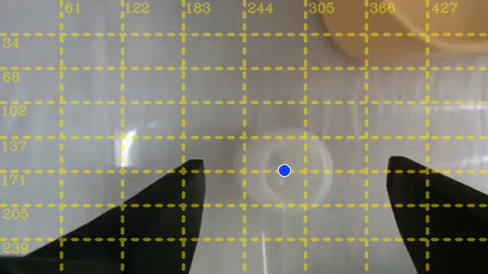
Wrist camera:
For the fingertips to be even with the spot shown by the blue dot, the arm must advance 7.1 cm.
